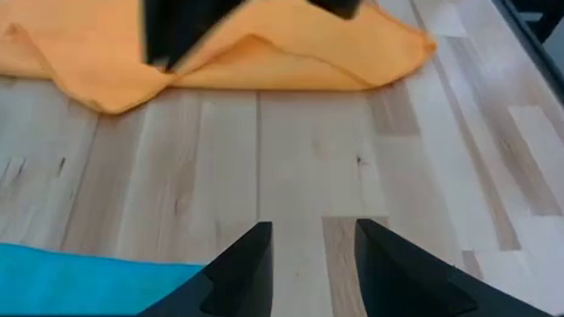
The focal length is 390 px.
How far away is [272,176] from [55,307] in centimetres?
15.5

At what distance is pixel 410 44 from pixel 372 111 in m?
0.107

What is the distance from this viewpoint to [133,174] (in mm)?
274

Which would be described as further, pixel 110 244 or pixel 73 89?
pixel 73 89

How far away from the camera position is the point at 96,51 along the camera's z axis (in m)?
0.344

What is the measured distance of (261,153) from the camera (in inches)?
11.61

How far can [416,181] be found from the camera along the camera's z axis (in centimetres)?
29.1

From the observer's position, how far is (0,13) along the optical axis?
1.189 feet

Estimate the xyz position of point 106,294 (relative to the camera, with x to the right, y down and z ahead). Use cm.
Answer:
(-10.0, 7.7, 21.9)

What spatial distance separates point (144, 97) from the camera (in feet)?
1.037

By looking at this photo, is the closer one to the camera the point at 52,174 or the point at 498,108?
the point at 52,174

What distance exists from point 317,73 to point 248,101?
6.6 cm

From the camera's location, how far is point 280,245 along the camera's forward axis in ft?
0.820

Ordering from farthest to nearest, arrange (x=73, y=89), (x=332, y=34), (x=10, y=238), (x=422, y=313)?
(x=332, y=34), (x=73, y=89), (x=10, y=238), (x=422, y=313)

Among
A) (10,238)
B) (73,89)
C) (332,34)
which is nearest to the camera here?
(10,238)

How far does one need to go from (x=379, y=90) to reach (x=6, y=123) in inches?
11.87

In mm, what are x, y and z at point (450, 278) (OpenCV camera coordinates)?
(30, 21, 69)

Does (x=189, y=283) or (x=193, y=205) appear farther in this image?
(x=193, y=205)

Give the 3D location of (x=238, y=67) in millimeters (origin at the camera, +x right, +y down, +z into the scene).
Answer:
(-37, -78, 339)

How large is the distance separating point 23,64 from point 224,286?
1.119ft

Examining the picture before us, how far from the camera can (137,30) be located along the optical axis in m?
0.361

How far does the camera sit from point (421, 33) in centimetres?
40.7

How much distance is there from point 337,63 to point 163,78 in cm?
15.2
